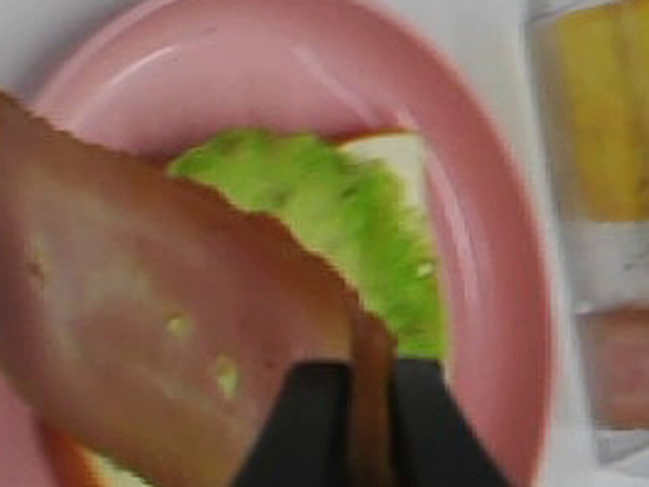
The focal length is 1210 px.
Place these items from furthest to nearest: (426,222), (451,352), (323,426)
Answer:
(451,352) > (426,222) > (323,426)

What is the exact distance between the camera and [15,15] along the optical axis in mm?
331

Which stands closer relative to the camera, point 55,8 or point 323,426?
point 323,426

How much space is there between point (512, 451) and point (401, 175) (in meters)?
0.10

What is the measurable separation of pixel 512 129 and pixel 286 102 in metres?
0.12

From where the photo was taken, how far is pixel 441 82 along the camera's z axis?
0.39m

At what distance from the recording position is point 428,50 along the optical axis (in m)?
0.39

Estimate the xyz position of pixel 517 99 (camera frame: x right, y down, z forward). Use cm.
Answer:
(7.5, -5.5, 46.3)

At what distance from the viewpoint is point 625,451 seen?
467mm

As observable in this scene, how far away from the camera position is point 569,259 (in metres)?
0.47

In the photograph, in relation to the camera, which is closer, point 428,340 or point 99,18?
point 99,18

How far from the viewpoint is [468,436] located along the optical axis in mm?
101

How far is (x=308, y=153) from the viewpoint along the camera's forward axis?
0.35 metres

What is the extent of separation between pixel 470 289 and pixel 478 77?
0.09 meters

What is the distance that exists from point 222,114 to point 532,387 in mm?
141

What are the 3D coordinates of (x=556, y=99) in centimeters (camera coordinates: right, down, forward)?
(9.1, -5.6, 46.7)

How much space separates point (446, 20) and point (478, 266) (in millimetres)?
93

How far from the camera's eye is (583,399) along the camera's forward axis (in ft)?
1.55

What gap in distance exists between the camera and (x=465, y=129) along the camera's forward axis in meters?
0.40

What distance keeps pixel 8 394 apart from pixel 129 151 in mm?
76

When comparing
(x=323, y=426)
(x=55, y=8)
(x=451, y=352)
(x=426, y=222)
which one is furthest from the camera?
(x=451, y=352)

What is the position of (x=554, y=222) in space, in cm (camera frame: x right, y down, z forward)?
(9.0, -0.8, 47.1)
